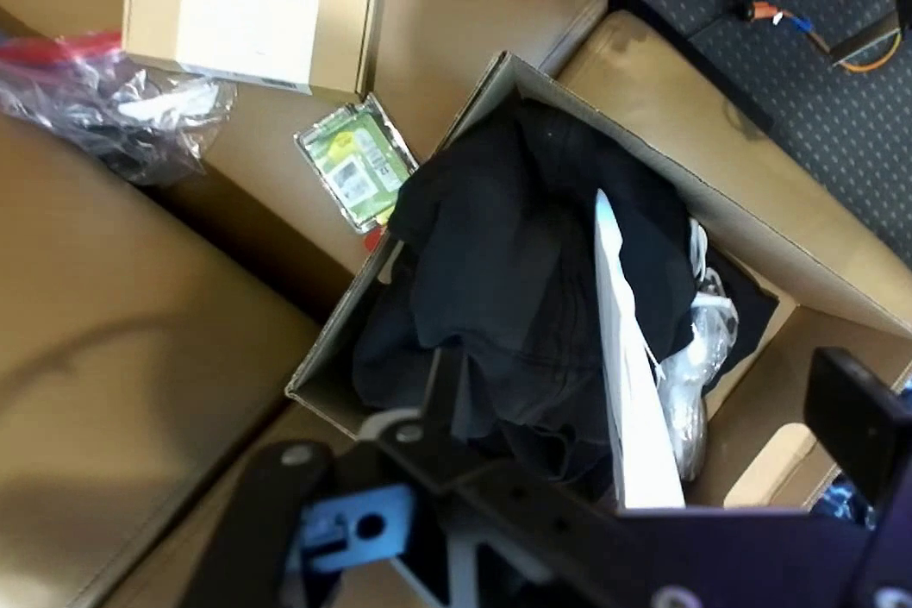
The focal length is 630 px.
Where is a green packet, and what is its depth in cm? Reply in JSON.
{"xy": [357, 164], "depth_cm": 67.6}
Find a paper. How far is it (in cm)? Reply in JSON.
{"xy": [637, 414], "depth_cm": 36.8}
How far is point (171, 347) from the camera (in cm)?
48.5
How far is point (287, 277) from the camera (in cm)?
73.2
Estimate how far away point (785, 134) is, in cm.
120.8
